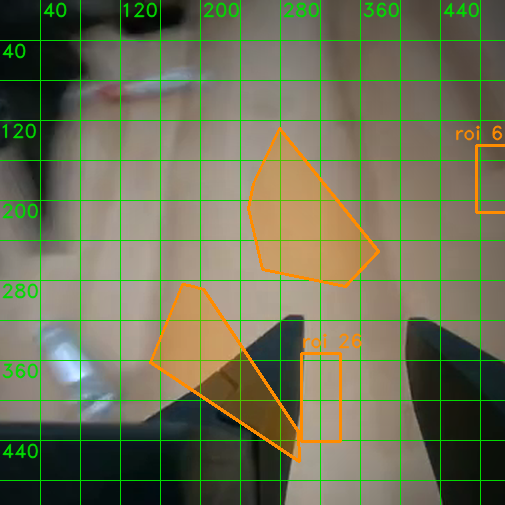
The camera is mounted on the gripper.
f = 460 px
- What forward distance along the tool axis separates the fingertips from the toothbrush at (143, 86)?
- approx. 12.8 inches
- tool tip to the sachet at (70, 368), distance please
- approx. 8.0 inches
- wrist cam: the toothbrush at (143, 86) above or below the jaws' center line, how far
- up: 2.2 inches
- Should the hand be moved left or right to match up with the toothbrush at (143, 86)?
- left
